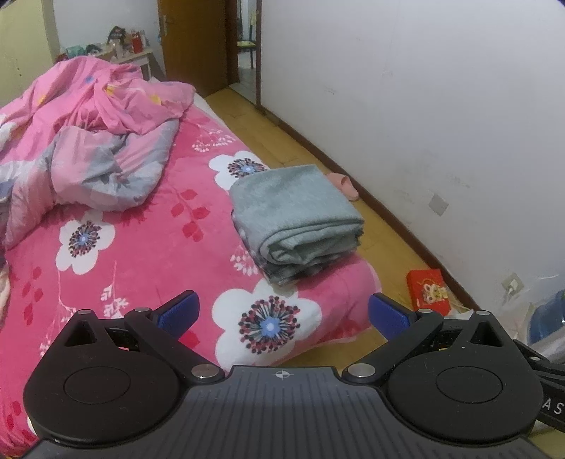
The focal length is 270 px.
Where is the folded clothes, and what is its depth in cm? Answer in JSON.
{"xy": [295, 219], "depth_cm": 51.7}
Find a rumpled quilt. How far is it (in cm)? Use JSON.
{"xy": [92, 148], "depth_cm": 60.2}
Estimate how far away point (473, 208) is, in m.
0.898
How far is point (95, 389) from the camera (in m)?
0.044
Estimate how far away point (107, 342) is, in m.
0.064
